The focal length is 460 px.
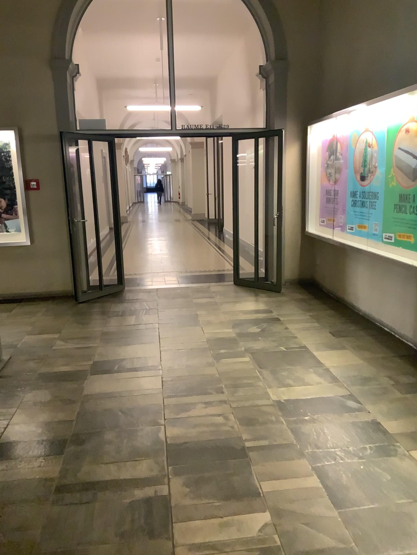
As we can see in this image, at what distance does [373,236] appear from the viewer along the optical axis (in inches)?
181

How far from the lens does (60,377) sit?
3.67 m

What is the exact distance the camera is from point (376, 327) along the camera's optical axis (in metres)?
4.63

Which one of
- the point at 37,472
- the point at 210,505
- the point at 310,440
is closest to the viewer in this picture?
the point at 210,505

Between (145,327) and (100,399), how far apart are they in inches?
64.0

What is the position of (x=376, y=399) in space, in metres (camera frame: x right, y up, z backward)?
(1.16, -0.88, -3.18)

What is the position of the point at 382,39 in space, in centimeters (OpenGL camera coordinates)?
(162, 216, -430)

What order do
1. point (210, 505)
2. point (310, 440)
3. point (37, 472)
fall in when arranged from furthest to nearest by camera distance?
point (310, 440) > point (37, 472) > point (210, 505)

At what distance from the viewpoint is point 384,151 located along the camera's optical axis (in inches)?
170

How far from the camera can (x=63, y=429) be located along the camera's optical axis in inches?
114

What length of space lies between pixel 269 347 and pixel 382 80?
2.70 metres

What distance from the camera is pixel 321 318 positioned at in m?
4.96

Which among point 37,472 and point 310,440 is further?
point 310,440

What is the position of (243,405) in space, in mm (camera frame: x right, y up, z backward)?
(243, -914, -3146)

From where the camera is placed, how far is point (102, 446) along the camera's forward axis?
8.83 ft

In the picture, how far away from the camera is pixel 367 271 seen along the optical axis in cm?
481

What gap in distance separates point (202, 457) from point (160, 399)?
778 millimetres

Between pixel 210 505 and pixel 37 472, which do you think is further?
pixel 37 472

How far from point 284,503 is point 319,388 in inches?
50.6

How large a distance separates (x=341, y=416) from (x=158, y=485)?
1281 mm

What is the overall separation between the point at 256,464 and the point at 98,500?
0.84m

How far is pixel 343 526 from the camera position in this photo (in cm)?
204
